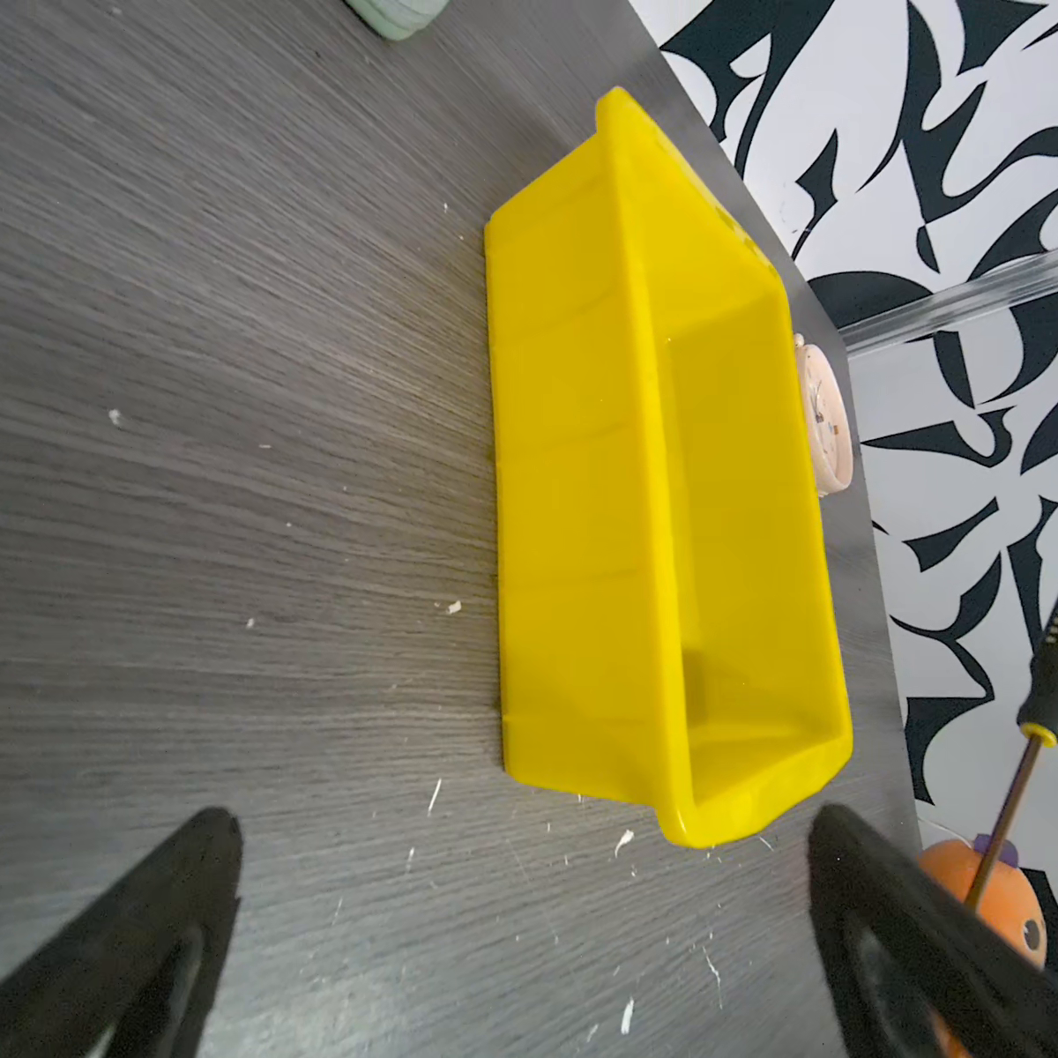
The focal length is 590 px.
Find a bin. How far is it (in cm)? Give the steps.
Position in the image: (674, 696)
Endpoints: (642, 111), (683, 845)
Apparent size = √((683 - 642)² + (845 - 111)²) = 735 px
Physical size ≈ 23.2 cm
Depth = focal length · physical size / apparent size = 590 · 23.2 / 735 = 18.6 cm
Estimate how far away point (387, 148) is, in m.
0.227
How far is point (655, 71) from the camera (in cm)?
47.2
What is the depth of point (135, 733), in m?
0.134
